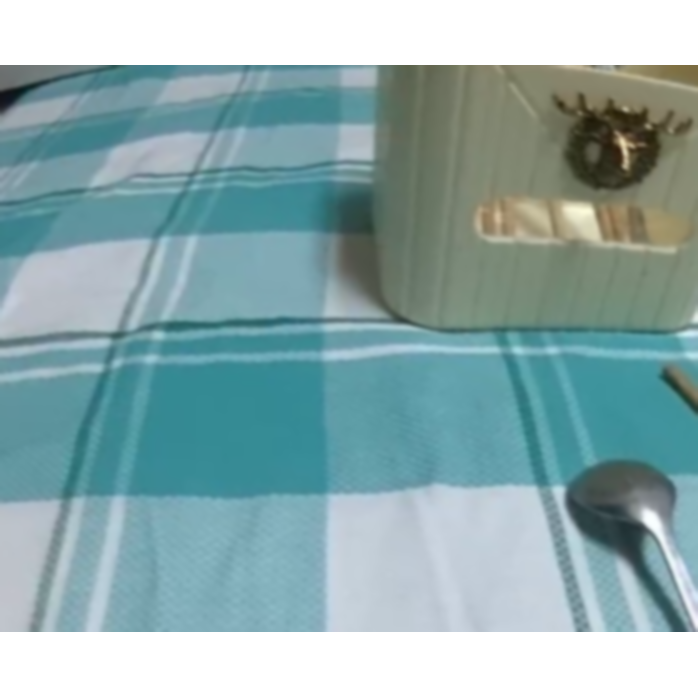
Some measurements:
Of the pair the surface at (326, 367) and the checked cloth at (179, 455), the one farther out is the surface at (326, 367).
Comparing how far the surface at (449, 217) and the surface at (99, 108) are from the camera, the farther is the surface at (99, 108).
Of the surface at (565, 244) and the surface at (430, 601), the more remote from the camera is the surface at (565, 244).
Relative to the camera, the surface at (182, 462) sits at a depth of 0.23 meters.
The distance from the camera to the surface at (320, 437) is 0.23 meters.
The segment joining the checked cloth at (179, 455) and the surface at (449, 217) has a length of 0.14 meters.
